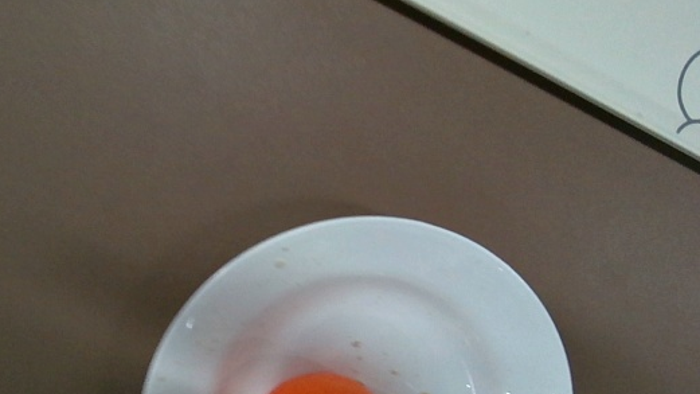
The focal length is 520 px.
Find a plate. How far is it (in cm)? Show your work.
Location: (394, 304)
Endpoints: (144, 385), (570, 385)
Span in pixels = 570 − 144 = 426 px
Actual span ≈ 21.7 cm
Depth = focal length × actual span ÷ span in pixels = 520 × 21.7 ÷ 426 = 26.5 cm
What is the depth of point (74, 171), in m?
0.27
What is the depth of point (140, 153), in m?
0.27
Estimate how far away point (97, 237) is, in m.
0.27
